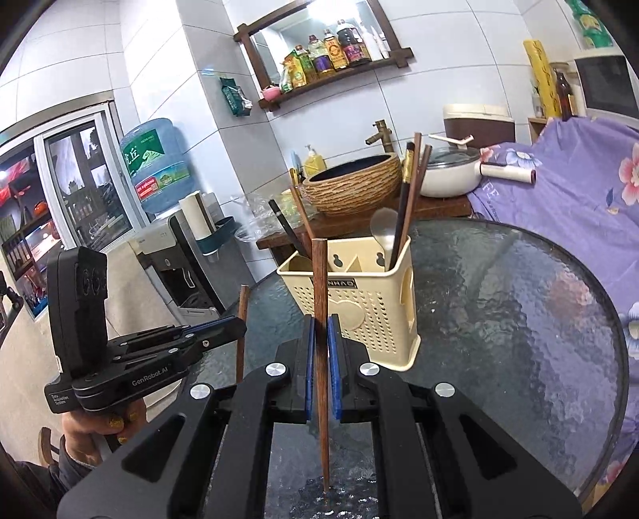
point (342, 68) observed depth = 829 millimetres
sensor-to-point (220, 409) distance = 64 millimetres
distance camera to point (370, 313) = 242 millimetres
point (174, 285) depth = 1009 millimetres
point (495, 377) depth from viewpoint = 207 millimetres
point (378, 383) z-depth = 72 millimetres
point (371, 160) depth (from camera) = 1016 millimetres
